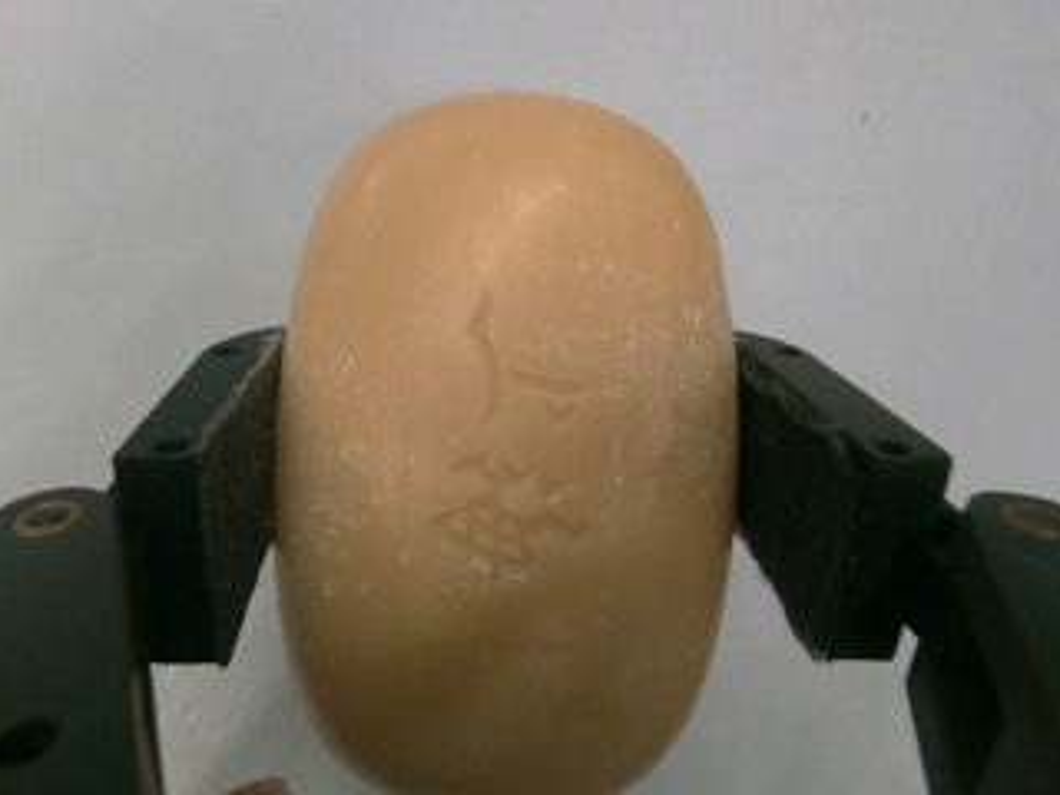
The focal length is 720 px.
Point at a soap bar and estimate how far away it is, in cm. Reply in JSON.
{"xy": [505, 495], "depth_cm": 8.0}
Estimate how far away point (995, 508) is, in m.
0.071
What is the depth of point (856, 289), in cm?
15.6
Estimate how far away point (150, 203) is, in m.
0.156
